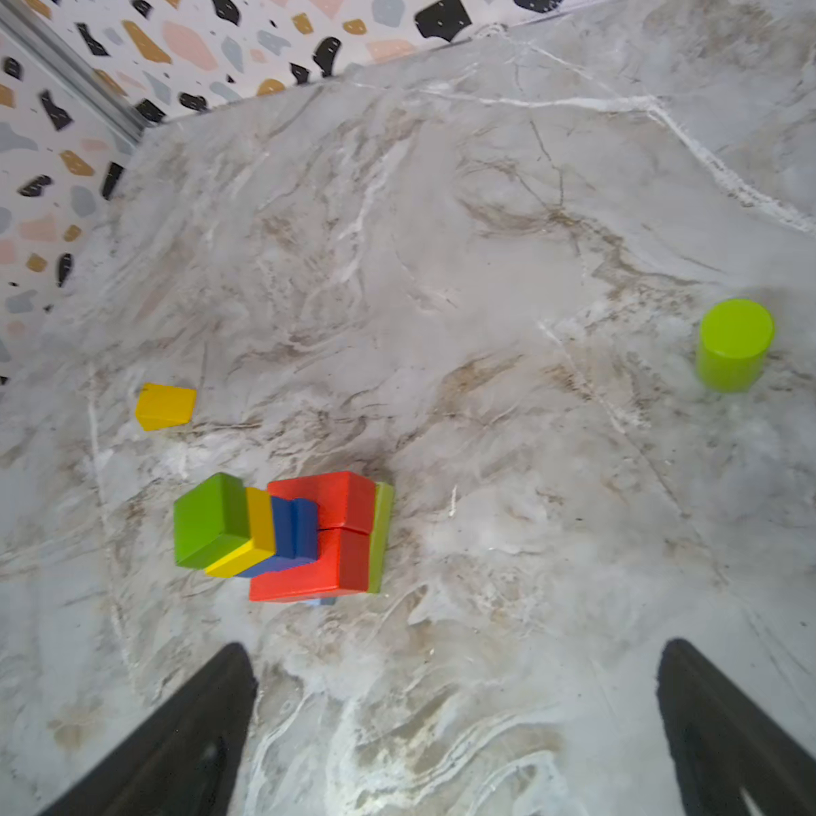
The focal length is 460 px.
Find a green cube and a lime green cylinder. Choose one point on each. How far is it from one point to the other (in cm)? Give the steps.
Green cube: at (215, 505), depth ≈ 20.2 cm
Lime green cylinder: at (736, 332), depth ≈ 20.8 cm
Gap across the image ≈ 24.5 cm
Depth gap = 20.8 − 20.2 = 0.6 cm
Straight-line distance = √(gap across the image² + depth gap²) = √(24.5² + 0.6²) = 24.5 cm
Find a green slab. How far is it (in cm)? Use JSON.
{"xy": [382, 488], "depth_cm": 28.3}
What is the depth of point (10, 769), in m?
0.339
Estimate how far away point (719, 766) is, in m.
0.075
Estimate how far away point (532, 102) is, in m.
0.369
